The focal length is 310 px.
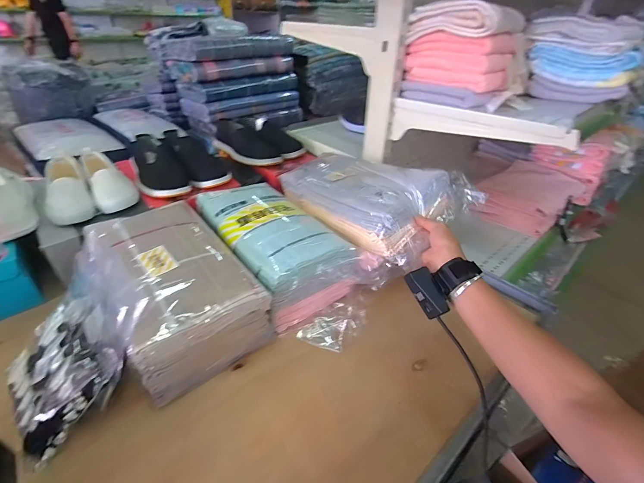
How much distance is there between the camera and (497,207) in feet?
2.870

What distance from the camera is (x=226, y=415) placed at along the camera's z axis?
17.03 inches

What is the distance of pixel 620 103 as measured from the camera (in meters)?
0.652

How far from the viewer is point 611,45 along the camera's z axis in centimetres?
58.5

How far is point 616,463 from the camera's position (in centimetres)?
27.3

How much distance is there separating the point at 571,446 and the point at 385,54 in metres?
0.682

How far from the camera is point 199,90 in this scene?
8.109ft

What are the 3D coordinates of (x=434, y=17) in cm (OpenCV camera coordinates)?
(20.5, -40.8, 57.3)

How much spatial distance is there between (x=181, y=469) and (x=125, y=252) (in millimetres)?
307

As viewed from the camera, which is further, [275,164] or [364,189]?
[275,164]

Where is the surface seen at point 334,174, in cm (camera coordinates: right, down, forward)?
(2.6, -14.0, 65.5)

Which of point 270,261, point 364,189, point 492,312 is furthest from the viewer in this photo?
point 364,189

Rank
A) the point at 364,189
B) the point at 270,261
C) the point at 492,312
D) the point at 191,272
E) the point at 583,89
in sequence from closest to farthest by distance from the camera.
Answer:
the point at 492,312 < the point at 191,272 < the point at 270,261 < the point at 364,189 < the point at 583,89

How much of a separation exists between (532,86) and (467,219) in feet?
1.062

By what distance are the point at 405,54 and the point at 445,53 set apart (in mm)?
87

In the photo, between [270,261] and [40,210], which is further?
[40,210]

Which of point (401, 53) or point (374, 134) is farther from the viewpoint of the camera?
point (374, 134)

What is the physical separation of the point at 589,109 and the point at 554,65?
4.88 inches

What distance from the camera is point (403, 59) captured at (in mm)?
645

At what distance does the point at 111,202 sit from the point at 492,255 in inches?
33.13

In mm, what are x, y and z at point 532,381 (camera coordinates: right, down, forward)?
(241, 160, 360)

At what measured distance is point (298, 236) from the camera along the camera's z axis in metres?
0.542

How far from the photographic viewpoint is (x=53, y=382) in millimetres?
403
